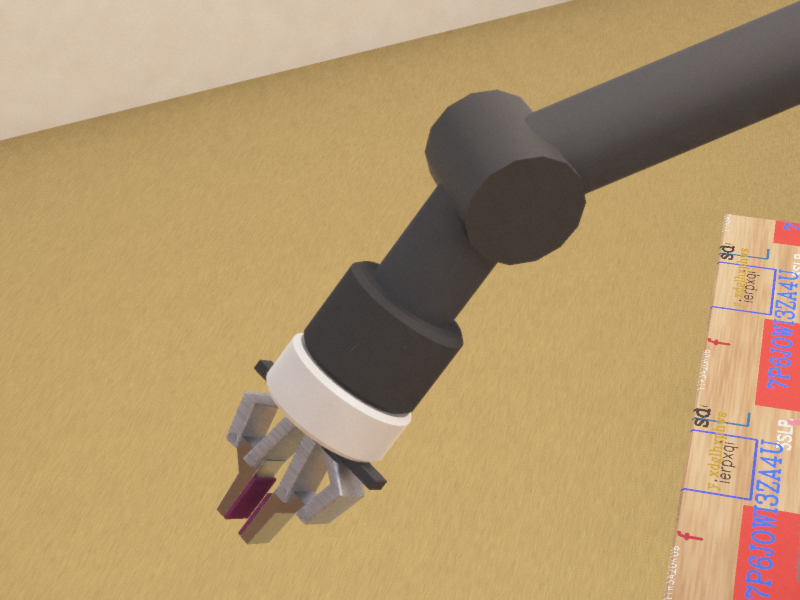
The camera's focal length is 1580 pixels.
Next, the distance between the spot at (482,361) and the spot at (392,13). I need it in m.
1.07 m
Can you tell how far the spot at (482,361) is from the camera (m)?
2.46 m
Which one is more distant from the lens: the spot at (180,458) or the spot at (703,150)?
the spot at (703,150)
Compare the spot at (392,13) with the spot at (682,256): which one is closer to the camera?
the spot at (682,256)
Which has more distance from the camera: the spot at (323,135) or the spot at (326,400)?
the spot at (323,135)
